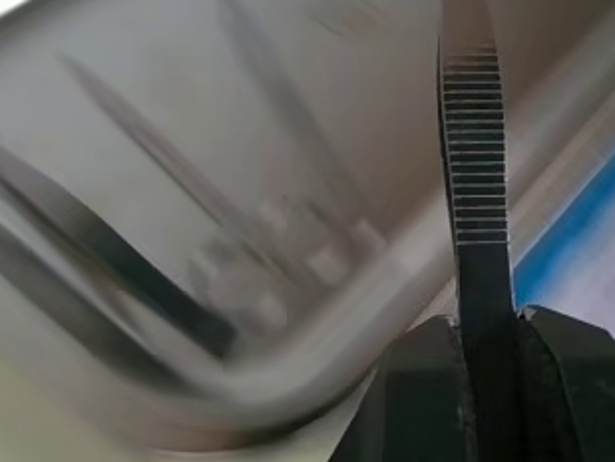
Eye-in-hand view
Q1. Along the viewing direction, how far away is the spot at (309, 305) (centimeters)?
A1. Somewhere near 22.0cm.

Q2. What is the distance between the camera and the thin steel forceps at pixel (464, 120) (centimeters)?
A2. Maybe 9.9cm.

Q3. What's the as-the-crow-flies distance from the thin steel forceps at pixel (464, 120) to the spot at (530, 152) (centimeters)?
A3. About 15.0cm, straight-line.

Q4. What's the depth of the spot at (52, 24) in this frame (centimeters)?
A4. Looks like 28.7cm.

